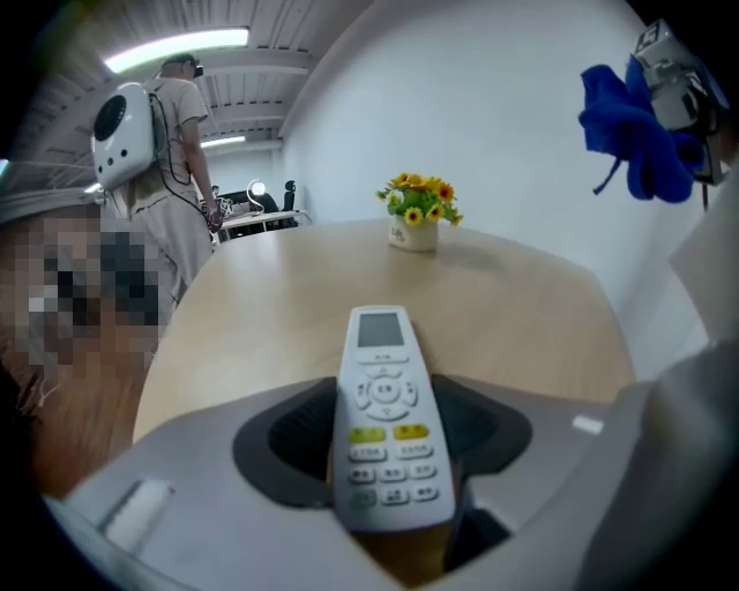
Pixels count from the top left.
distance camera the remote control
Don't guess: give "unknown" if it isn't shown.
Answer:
about 69 mm
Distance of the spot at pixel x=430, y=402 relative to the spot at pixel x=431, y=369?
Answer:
about 51 mm
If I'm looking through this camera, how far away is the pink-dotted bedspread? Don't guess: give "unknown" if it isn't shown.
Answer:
unknown
